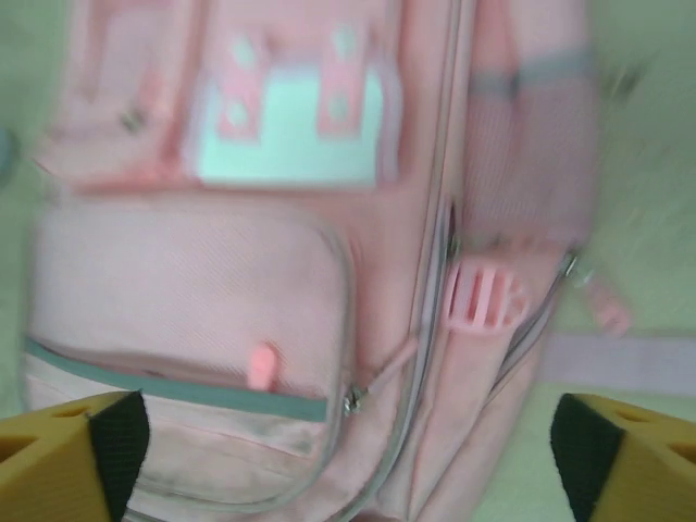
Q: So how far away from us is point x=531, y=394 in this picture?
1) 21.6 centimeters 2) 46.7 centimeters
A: 1)
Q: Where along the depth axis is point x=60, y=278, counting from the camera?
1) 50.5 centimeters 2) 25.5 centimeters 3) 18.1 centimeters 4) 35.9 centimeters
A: 2)
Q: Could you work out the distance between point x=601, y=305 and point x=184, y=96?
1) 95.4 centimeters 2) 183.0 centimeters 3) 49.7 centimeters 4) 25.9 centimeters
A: 4)
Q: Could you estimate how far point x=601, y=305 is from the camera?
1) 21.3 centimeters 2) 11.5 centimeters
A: 1)
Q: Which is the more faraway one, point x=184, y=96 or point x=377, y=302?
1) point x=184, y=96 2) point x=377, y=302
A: 1)
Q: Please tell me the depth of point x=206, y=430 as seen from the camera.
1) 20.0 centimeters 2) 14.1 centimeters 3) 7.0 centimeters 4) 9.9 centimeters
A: 1)
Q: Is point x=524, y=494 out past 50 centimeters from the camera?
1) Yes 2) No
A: 2)
